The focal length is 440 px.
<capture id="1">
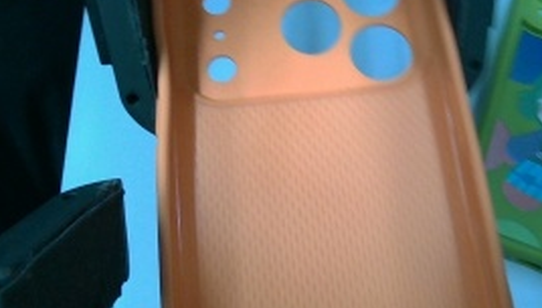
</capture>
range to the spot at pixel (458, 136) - 93 mm
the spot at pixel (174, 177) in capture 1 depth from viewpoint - 92 mm
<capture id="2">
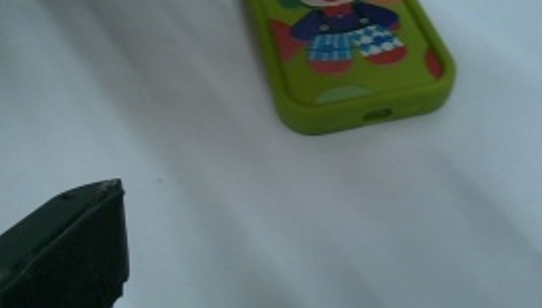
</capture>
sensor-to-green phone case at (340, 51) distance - 184 mm
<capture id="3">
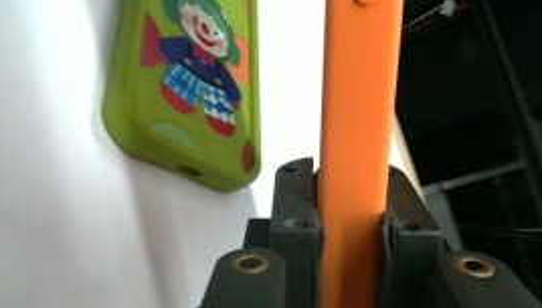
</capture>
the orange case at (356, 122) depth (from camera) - 75 mm
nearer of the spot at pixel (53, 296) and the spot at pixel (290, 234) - the spot at pixel (290, 234)
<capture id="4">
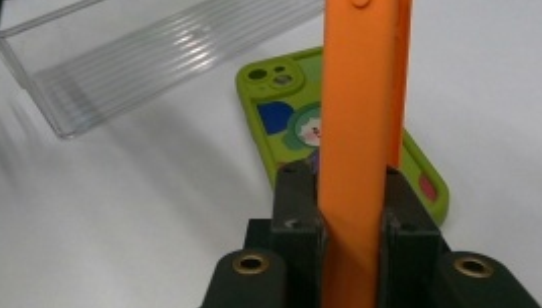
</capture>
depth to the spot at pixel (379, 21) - 69 mm
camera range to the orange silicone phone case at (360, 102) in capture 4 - 72 mm
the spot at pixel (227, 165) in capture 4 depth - 241 mm
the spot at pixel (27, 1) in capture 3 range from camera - 152 mm
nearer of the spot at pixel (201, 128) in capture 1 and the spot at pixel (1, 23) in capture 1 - the spot at pixel (201, 128) in capture 1
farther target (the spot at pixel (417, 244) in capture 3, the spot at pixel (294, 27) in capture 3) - the spot at pixel (294, 27) in capture 3
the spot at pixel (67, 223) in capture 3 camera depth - 138 mm
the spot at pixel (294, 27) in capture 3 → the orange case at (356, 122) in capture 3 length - 256 mm
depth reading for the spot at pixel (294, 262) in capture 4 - 73 mm
